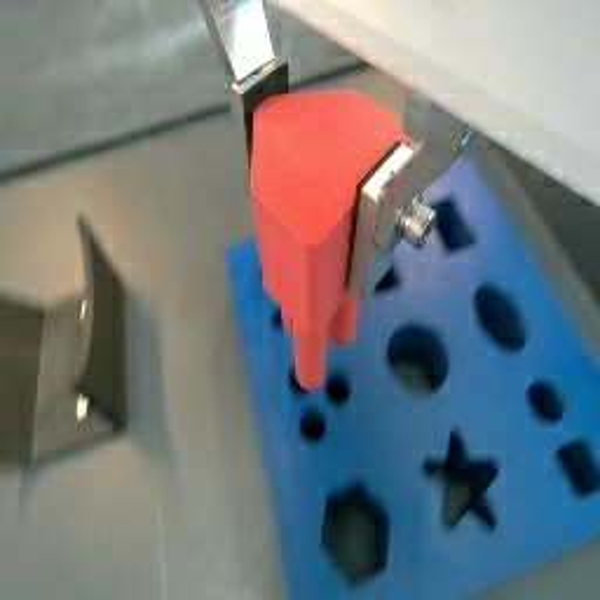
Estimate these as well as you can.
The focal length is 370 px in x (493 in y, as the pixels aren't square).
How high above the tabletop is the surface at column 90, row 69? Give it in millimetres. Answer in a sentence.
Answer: The surface at column 90, row 69 is 50 mm above the tabletop.
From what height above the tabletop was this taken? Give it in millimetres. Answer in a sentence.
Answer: The camera is 290 mm above the tabletop.
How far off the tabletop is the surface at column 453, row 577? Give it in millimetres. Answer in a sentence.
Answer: Relative to the tabletop, the height of the surface at column 453, row 577 is 50 mm.
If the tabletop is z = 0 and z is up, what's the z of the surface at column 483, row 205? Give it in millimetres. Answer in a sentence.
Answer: Relative to the tabletop, the height of the surface at column 483, row 205 is 48 mm.
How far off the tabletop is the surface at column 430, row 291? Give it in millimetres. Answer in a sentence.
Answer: Relative to the tabletop, the height of the surface at column 430, row 291 is 49 mm.
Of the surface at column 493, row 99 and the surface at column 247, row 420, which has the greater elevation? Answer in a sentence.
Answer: The one that's higher is the surface at column 493, row 99.
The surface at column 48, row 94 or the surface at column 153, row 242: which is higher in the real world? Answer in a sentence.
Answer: The one that's higher is the surface at column 48, row 94.
